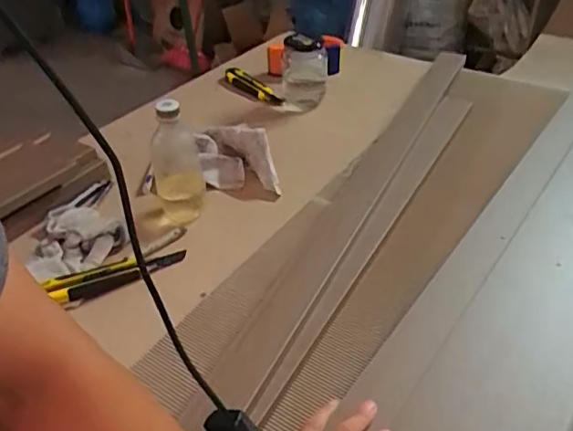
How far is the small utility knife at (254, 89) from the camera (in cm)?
103.3
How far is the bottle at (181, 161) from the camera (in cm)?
72.8
